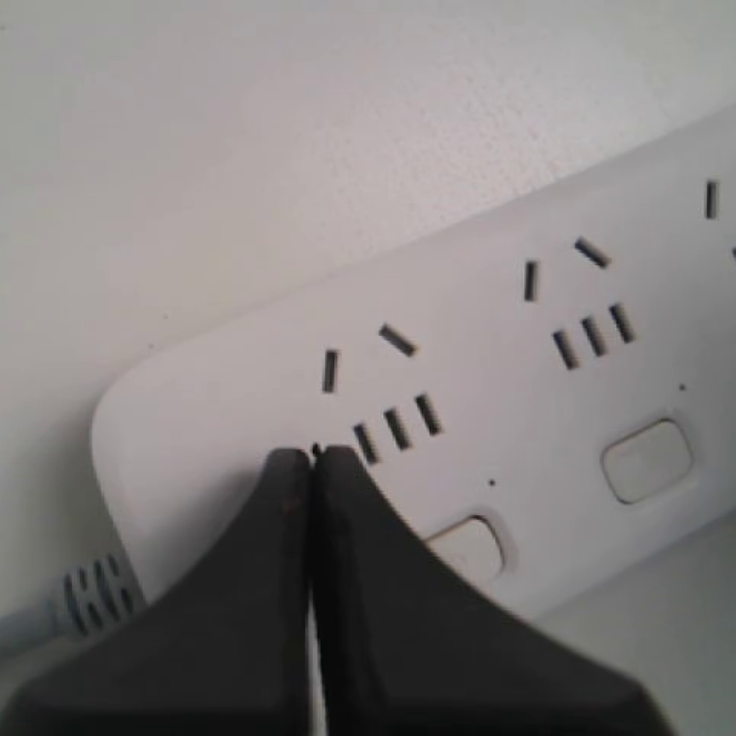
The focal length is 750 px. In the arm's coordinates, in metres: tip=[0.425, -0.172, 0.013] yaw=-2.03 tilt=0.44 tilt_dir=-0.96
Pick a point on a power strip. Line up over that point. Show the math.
Power strip: pixel (558, 376)
Where the gripper would land: (270, 491)
Offset right in the picture ≈ 0.049 m
Offset up in the picture ≈ 0.025 m
Picture right, in the arm's axes = (cos(yaw), sin(yaw)) = (cos(-2.03), sin(-2.03)) = (-0.443, -0.896)
Picture up, in the arm's axes = (-sin(yaw), cos(yaw)) = (0.896, -0.443)
Move = offset right × picture right + offset up × picture up = 0.049 × (-0.443, -0.896) + 0.025 × (0.896, -0.443) = (0.001, -0.055) m
New position = tip + move = (0.425, -0.172) + (0.001, -0.055) = (0.426, -0.227) m
Distance to move = √(0.001² + (-0.055)²) = 0.055 m
Lined up before moving (within 0.02 m)? 0.055 ≥ 0.02, so no
